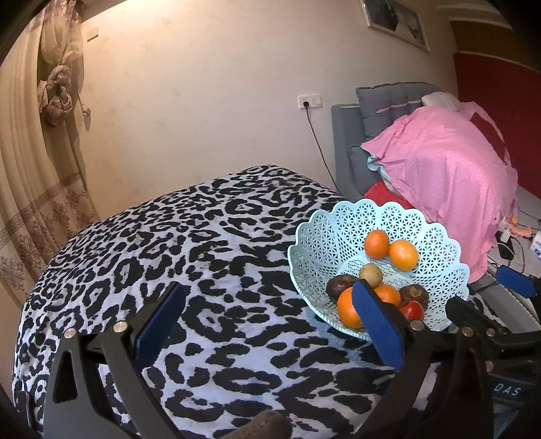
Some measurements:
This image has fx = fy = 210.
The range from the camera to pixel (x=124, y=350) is 4.9 cm.
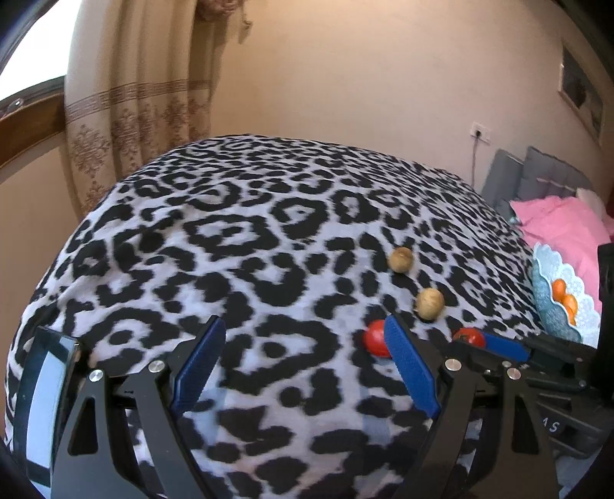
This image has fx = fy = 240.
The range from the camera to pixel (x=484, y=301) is 20.8 cm.
